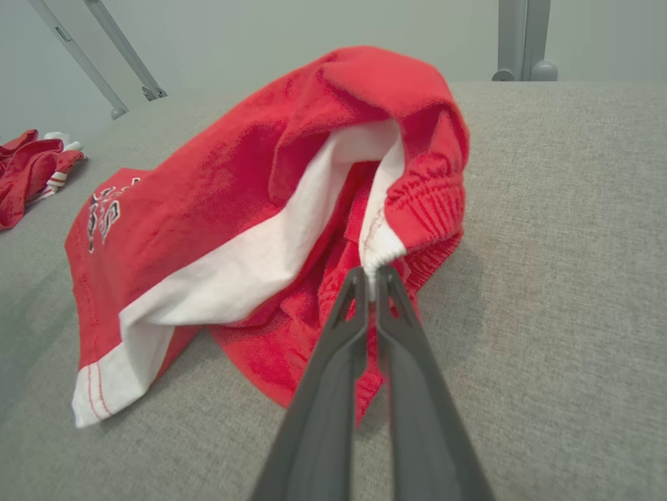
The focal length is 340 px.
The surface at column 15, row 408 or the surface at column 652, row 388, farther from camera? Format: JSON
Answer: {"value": "surface at column 15, row 408"}
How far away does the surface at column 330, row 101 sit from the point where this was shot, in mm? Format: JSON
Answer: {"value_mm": 117}
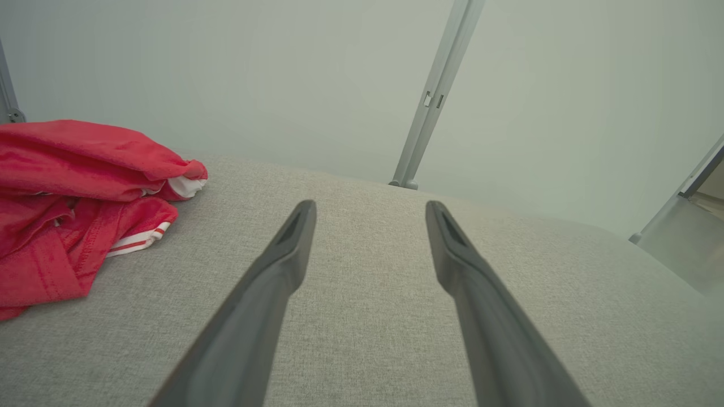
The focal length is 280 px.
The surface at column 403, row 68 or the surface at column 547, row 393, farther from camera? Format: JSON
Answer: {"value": "surface at column 403, row 68"}
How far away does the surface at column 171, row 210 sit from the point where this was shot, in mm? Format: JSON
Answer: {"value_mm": 259}
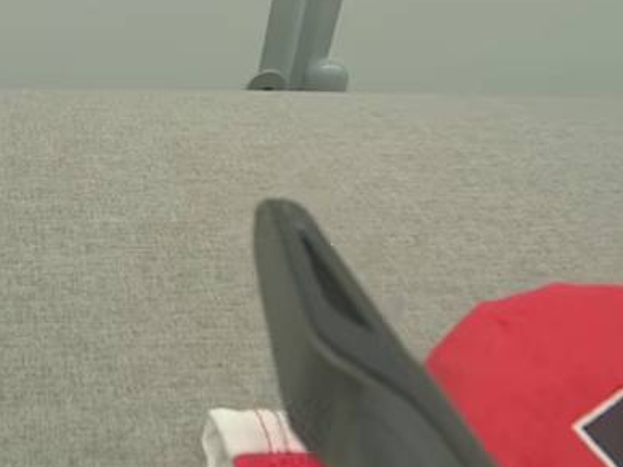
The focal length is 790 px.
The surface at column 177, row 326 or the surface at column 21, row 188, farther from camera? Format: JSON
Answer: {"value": "surface at column 21, row 188"}
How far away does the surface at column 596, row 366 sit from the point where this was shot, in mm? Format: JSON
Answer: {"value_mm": 166}
